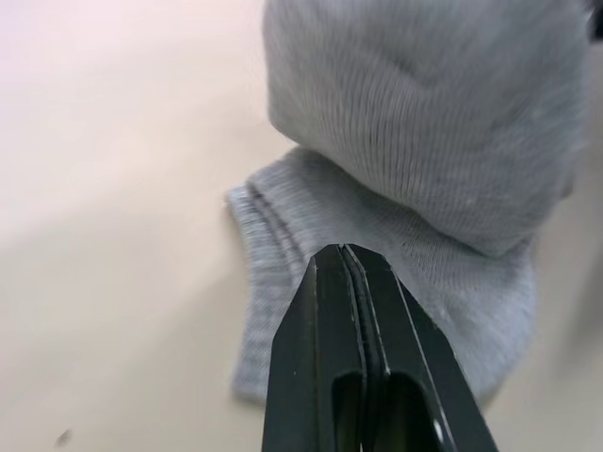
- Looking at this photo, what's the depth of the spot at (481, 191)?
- 0.086 m
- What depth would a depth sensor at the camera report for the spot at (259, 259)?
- 0.107 m
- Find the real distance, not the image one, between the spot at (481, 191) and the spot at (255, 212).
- 0.063 m
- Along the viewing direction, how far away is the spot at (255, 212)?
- 0.113 m
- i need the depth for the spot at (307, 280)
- 0.075 m
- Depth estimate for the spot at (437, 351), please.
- 0.060 m
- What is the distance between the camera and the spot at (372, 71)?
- 0.074 m
